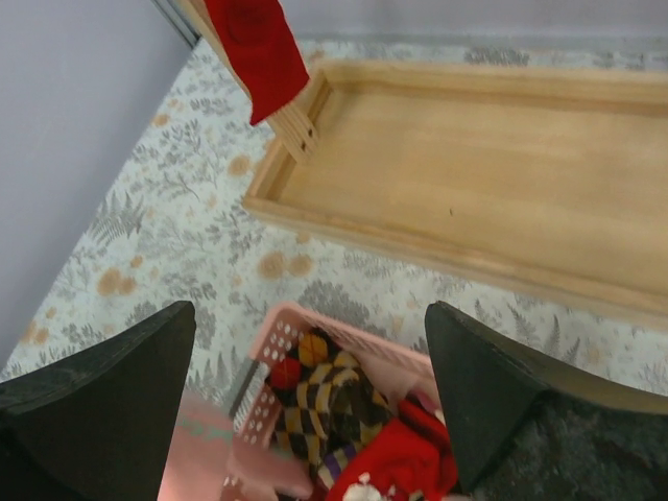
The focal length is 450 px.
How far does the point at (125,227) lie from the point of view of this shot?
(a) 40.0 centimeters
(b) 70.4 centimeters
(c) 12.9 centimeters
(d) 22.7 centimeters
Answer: (b)
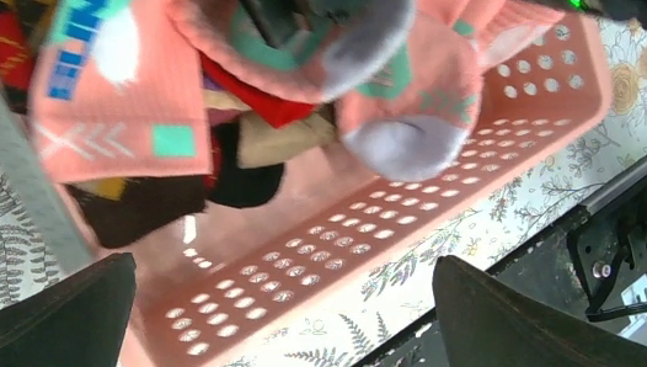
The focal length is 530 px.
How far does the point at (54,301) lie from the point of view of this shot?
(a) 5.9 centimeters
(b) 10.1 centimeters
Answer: (b)
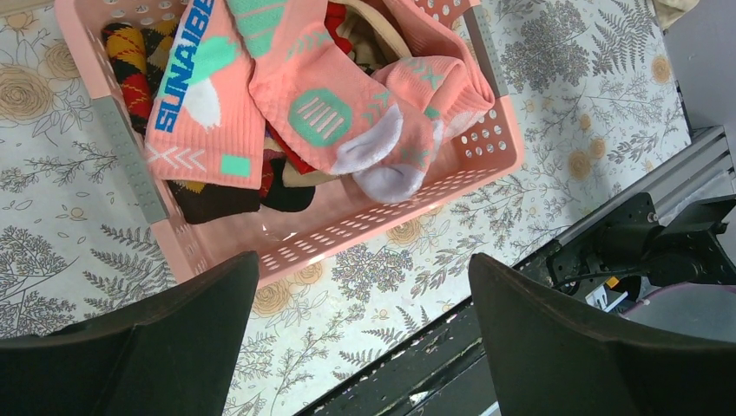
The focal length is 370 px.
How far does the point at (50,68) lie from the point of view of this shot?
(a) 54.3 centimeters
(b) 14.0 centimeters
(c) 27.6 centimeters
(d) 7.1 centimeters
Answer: (c)
